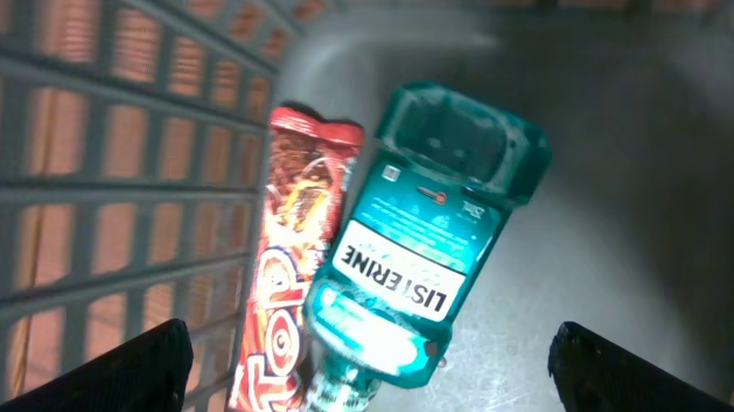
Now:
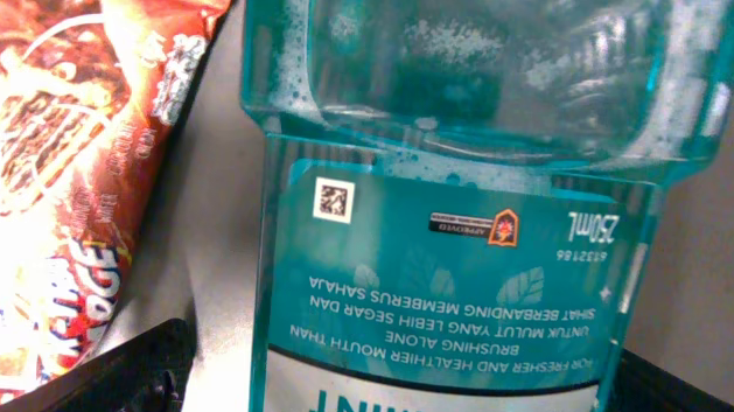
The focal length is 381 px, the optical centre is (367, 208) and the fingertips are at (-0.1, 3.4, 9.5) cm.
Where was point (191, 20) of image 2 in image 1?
[350, 151]
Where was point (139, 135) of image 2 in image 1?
[336, 196]
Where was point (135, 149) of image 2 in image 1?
[336, 202]
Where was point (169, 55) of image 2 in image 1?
[344, 165]
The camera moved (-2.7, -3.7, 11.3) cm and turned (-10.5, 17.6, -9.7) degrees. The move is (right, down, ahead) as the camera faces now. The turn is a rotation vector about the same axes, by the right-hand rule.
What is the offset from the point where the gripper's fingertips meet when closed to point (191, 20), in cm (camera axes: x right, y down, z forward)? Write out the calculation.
In image 1: (350, 151)
Lens distortion: small
With the camera's turn undone = (350, 151) rotated by (10.5, -17.6, 9.7) degrees = (241, 58)
Parallax in x = 241 − 191 = 50 px
Pixels from centre = 241 − 367 = -126 px
Depth = (focal length × move right − pixels from centre × move ahead) ÷ parallax = (381 × (-2.7) − (-126) × 11.3) ÷ 50 = (-1028.7 − (-1423.8)) ÷ 50 = 395.1 ÷ 50 = 7.9 cm
Right of the camera = (x − centre x) × depth ÷ focal length = (191 − 367) × 7.9 ÷ 381 = -3.6 cm
Down from the camera = (y − centre y) × depth ÷ focal length = (20 − 208) × 7.9 ÷ 381 = -3.9 cm
Offset = (right, down, depth) − fingertips = (-3.6, -3.9, 7.9) − (-0.1, 3.4, 9.5) = (-3.5, -7.3, -1.6) cm
Between the fingers? no
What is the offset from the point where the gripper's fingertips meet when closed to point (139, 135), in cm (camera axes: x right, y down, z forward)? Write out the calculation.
In image 1: (336, 196)
Lens distortion: small
With the camera's turn undone = (336, 196) rotated by (10.5, -17.6, 9.7) degrees = (218, 105)
Parallax in x = 218 − 139 = 79 px
Pixels from centre = 218 − 367 = -149 px
Depth = (focal length × move right − pixels from centre × move ahead) ÷ parallax = (381 × (-2.7) − (-149) × 11.3) ÷ 79 = (-1028.7 − (-1683.7)) ÷ 79 = 655 ÷ 79 = 8.3 cm
Right of the camera = (x − centre x) × depth ÷ focal length = (139 − 367) × 8.3 ÷ 381 = -5.0 cm
Down from the camera = (y − centre y) × depth ÷ focal length = (135 − 208) × 8.3 ÷ 381 = -1.6 cm
Offset = (right, down, depth) − fingertips = (-5.0, -1.6, 8.3) − (-0.1, 3.4, 9.5) = (-4.9, -5.0, -1.2) cm
Between the fingers? no
